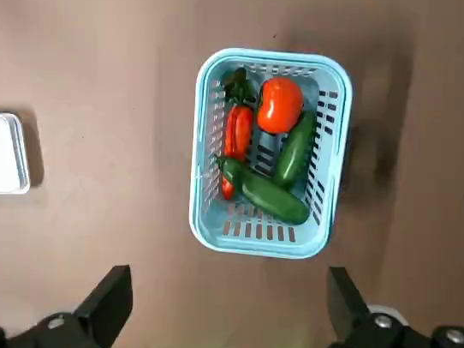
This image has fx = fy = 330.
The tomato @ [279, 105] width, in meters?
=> 0.067 m
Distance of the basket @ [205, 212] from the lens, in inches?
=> 19.5 in
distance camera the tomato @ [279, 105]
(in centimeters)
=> 49.4 cm
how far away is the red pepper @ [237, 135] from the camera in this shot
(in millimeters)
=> 547 mm
